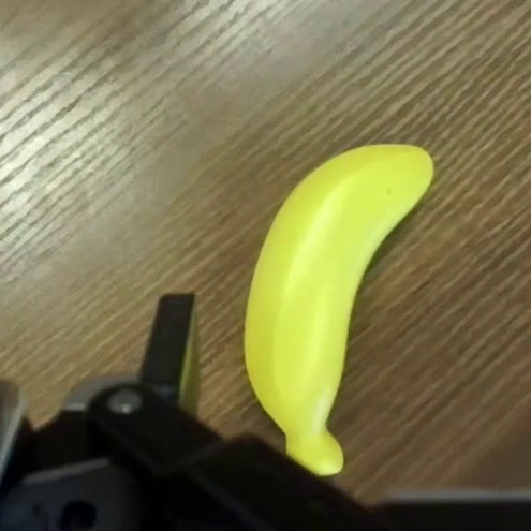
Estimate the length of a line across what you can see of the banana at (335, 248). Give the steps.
Physical size: about 8.6 cm
Endpoints: (279, 429), (368, 145)
Size in pixels = sqrt((368 - 279)^2 + (429 - 145)^2) = 298 px
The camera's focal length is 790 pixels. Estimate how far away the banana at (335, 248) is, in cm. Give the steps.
Distance from the camera = focal length * physical size / size in pixels = 790 * 8.6 / 298 = 22.8 cm
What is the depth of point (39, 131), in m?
0.240
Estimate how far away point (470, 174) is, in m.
0.239
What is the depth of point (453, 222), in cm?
23.9
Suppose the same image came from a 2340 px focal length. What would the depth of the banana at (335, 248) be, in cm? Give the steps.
Distance from the camera = focal length * physical size / size in pixels = 2340 * 8.6 / 298 = 67.5 cm
